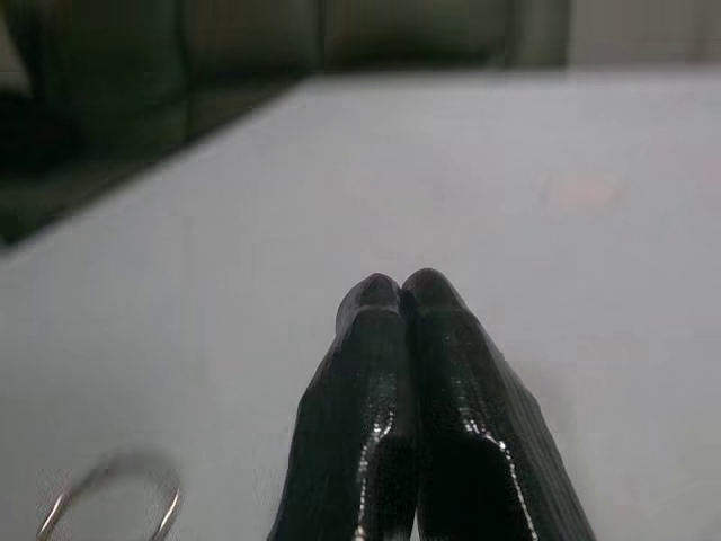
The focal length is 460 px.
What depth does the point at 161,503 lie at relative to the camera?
140 mm

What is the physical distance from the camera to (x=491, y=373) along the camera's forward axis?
63mm

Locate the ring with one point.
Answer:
(114, 496)

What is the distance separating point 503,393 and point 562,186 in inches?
11.50

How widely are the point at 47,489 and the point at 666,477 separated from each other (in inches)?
7.63

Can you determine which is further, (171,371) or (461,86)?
(461,86)

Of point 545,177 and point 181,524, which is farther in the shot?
point 545,177

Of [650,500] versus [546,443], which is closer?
[546,443]

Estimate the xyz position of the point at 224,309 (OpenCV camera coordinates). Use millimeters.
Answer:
(-68, 23, 226)

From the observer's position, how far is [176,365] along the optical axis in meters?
0.194

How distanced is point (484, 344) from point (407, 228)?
0.717ft

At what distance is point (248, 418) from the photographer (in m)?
0.166

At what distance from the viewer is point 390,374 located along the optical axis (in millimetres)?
63

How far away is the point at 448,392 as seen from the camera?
2.42 inches

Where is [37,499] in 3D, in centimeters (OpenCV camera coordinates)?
(-10.4, 7.6, 14.6)

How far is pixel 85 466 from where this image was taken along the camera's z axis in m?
0.154

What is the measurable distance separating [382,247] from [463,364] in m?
0.203

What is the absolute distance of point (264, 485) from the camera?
14.3 cm
